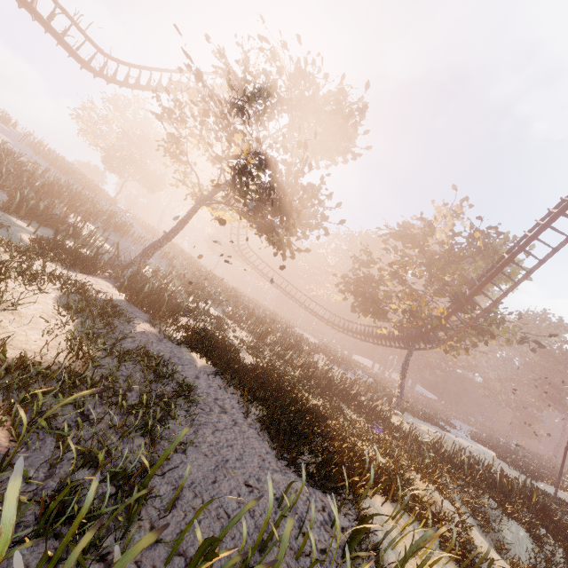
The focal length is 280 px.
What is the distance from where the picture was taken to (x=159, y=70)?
22.7 metres

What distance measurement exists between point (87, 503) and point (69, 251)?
1100 centimetres

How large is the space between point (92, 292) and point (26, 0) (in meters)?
21.2

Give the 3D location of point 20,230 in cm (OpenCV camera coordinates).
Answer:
(-984, -201, 1062)

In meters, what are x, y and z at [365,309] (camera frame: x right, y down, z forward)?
(7.59, 2.36, 26.53)

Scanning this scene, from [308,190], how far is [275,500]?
12.5 metres

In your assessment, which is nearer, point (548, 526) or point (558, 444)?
point (548, 526)

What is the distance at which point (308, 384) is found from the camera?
15.0 metres

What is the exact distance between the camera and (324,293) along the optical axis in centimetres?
6756

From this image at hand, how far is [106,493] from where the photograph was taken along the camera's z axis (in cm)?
293

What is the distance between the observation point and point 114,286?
1120 cm

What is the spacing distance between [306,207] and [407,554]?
13.4 meters

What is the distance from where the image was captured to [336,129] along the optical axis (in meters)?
16.2

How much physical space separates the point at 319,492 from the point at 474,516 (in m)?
10.3

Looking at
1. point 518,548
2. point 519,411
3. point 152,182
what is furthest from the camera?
point 519,411

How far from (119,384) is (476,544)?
495 inches

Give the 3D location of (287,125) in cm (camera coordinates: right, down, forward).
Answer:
(22, -860, 1541)

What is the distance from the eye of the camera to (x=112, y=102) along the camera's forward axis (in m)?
47.6

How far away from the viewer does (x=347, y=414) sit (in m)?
15.6

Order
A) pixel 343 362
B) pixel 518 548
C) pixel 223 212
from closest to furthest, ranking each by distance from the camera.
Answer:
pixel 518 548, pixel 223 212, pixel 343 362

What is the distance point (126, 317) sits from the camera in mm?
8758

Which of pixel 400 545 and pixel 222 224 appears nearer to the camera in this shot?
pixel 400 545

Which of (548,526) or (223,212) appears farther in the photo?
(223,212)
